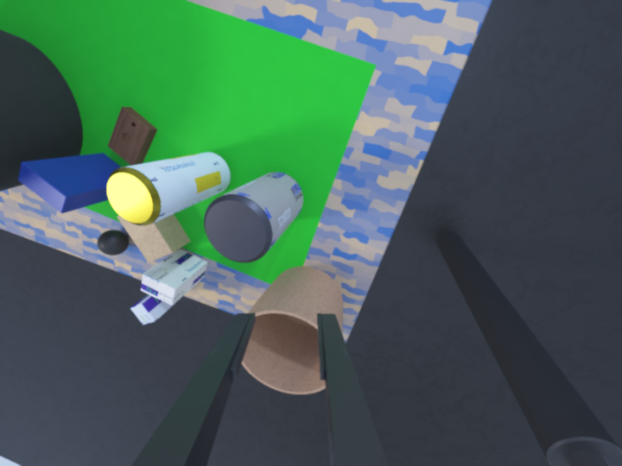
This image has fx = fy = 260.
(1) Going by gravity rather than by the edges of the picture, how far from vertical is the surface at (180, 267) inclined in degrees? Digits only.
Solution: 0
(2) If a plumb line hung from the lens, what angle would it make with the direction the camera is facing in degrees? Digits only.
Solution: 26
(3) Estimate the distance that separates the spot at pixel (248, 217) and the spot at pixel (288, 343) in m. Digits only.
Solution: 0.232
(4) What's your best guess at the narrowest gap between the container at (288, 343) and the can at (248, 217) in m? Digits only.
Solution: 0.062
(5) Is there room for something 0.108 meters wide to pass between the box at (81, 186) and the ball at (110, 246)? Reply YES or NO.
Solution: NO.
